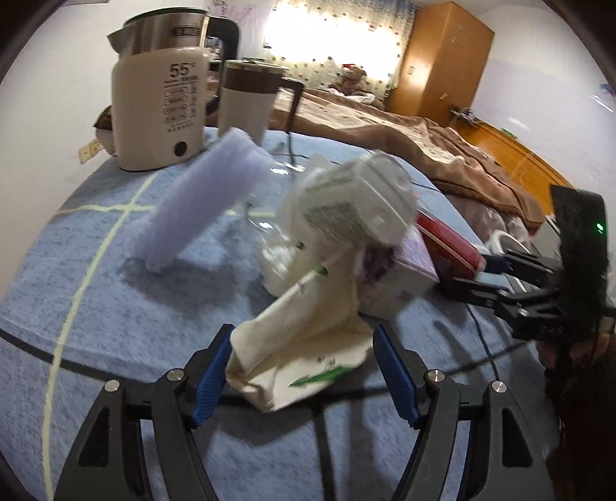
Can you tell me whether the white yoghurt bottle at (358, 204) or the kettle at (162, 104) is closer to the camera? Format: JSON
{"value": "white yoghurt bottle"}
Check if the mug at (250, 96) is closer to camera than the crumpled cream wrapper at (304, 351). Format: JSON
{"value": false}
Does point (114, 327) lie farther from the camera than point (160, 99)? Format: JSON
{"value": false}
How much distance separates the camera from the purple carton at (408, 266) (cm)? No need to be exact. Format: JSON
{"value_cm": 12}
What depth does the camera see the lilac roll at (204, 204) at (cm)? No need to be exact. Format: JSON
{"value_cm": 12}
